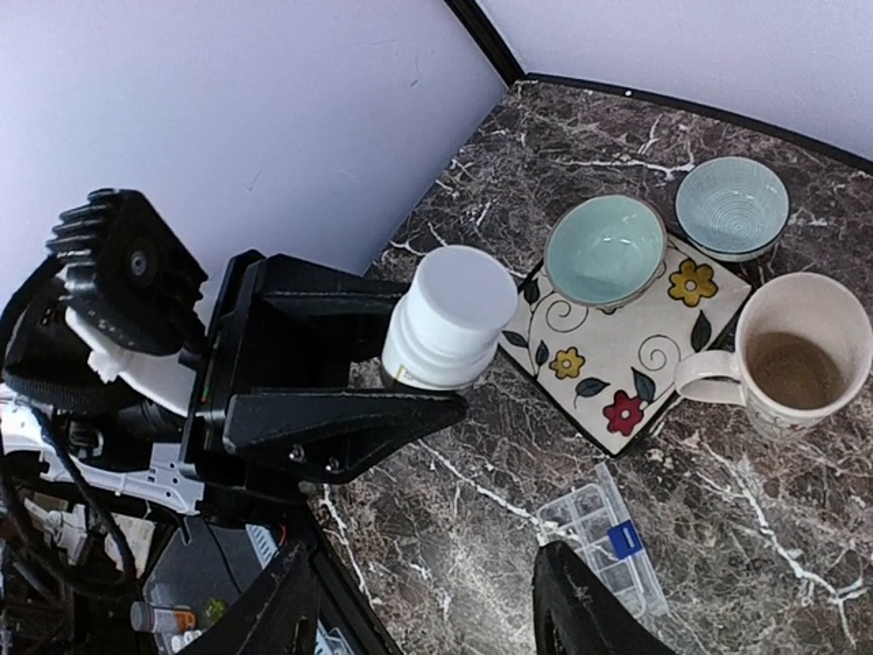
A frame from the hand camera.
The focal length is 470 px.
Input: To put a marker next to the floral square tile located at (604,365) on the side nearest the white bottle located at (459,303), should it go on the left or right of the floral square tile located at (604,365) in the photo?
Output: Left.
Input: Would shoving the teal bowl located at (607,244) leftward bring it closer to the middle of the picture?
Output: Yes.
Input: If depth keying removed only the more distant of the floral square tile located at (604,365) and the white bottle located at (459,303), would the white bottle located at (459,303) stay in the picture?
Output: Yes.
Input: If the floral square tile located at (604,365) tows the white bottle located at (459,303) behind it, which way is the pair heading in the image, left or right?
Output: Right.
